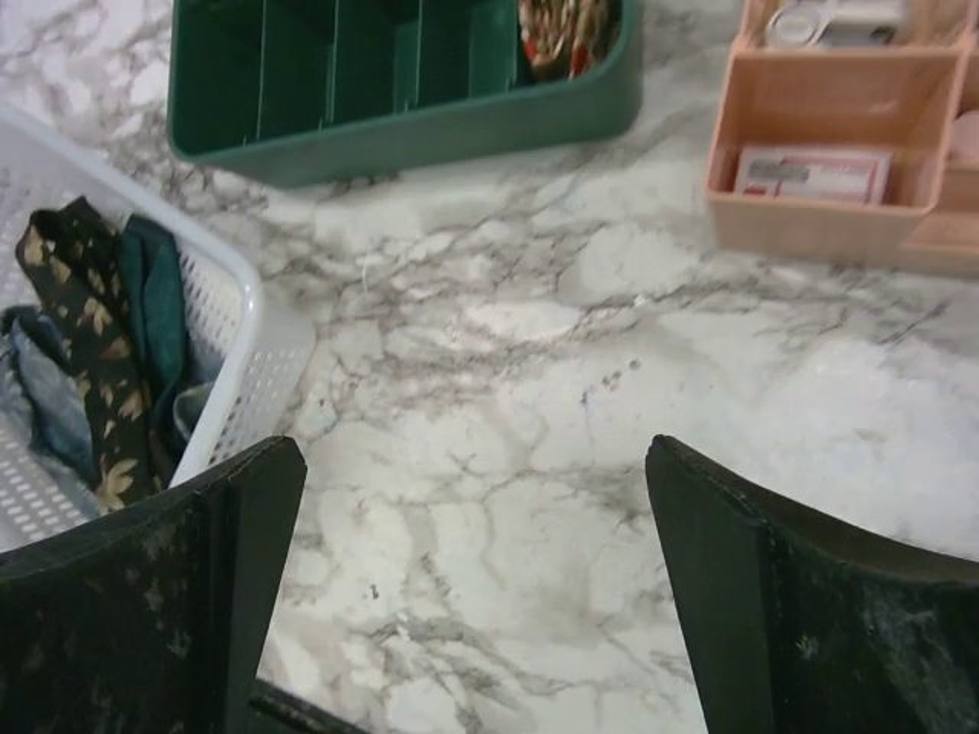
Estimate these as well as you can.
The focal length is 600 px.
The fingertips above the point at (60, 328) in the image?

no

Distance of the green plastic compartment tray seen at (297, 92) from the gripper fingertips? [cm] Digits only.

36.4

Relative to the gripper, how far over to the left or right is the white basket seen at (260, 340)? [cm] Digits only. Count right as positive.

-12.7

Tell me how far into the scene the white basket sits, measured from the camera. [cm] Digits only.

34.4

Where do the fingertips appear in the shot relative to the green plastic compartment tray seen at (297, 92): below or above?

below

